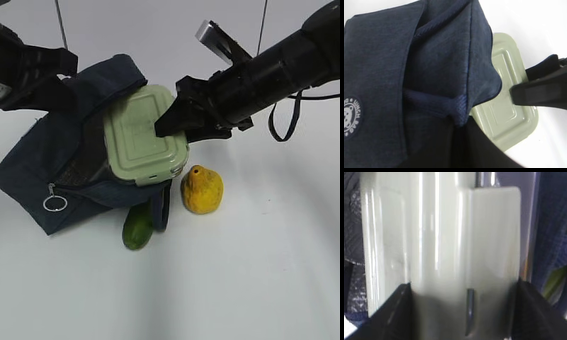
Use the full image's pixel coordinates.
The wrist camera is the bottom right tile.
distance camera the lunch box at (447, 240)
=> ~90 mm
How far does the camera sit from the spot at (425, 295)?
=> ~99 mm
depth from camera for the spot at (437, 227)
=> ~91 mm
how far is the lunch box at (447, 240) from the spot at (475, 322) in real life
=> ~30 mm
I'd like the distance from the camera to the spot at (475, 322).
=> ~97 mm
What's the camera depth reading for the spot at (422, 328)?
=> ~103 mm
